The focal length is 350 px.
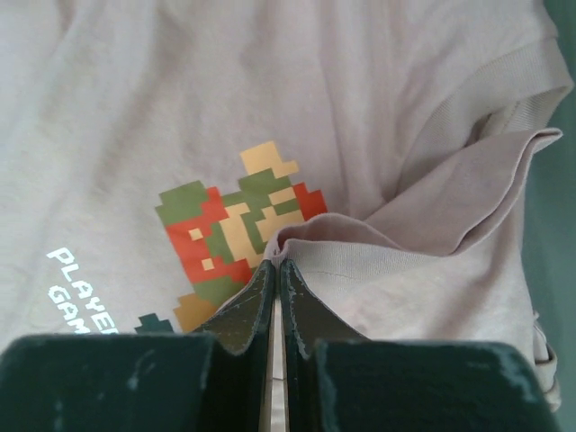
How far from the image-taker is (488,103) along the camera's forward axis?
0.163 m

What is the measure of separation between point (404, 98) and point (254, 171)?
87 mm

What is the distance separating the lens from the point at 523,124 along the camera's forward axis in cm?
17.1

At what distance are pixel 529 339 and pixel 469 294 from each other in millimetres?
36

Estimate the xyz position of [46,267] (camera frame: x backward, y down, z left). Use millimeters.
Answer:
(-238, 33, 165)

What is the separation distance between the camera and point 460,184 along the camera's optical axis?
0.528ft

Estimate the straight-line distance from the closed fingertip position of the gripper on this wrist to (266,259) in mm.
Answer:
7

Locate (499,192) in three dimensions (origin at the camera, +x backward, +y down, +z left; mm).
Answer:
(-148, -11, -89)

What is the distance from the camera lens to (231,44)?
180mm

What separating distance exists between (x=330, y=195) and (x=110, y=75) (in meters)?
0.137

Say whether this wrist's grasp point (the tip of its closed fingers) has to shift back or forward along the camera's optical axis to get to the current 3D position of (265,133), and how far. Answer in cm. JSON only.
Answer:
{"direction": "forward", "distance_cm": 4.2}

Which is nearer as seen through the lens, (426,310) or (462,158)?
(462,158)

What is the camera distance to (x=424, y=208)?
168 millimetres

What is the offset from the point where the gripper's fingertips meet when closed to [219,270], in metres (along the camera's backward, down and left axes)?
(-0.072, 0.012, 0.039)

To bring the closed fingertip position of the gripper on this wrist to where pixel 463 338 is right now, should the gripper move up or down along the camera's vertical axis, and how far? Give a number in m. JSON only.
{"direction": "down", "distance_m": 0.042}

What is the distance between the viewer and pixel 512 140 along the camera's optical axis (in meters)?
0.149

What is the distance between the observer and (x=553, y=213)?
18.8cm

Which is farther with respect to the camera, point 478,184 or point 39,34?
point 39,34

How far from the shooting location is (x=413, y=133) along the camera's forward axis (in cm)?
17.7

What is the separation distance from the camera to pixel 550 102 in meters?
0.167

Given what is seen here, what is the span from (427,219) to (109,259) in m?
0.195

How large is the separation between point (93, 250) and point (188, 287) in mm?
67

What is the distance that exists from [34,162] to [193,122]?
10.7cm

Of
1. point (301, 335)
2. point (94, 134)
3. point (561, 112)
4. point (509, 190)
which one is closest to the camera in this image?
point (301, 335)

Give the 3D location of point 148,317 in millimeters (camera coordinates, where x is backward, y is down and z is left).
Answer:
(-240, 67, 95)

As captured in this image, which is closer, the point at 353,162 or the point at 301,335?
the point at 301,335

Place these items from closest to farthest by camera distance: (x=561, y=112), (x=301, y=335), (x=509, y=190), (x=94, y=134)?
(x=301, y=335) → (x=509, y=190) → (x=561, y=112) → (x=94, y=134)
